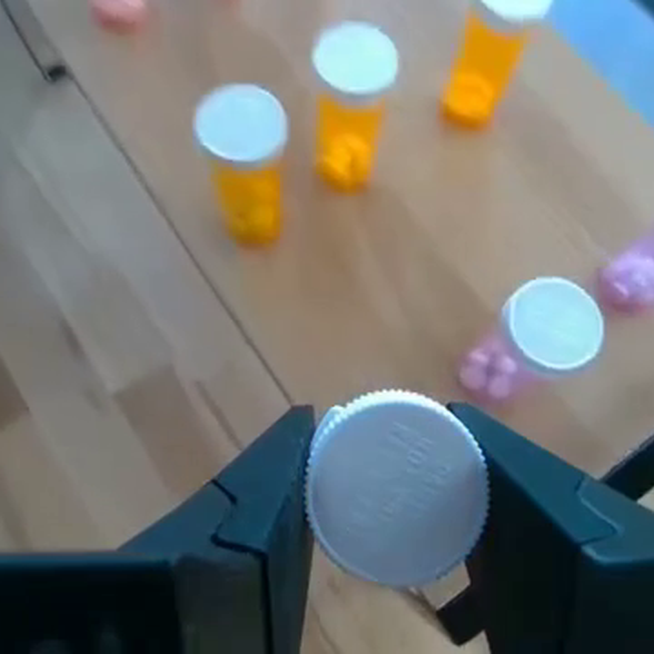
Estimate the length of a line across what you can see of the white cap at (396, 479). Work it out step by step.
True size ≈ 2.7 cm
Edges: (396, 391), (396, 585)
Size in pixels = 585 - 391 = 194 px
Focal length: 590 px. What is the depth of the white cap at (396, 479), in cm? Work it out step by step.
Distance = focal length × true size / size in pixels = 590 × 2.7 / 194 = 8.2 cm
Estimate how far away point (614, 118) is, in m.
0.253
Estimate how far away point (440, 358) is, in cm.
21.8
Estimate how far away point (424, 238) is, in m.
0.232
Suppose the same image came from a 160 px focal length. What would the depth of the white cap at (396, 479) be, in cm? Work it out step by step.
Distance = focal length × true size / size in pixels = 160 × 2.7 / 194 = 2.2 cm
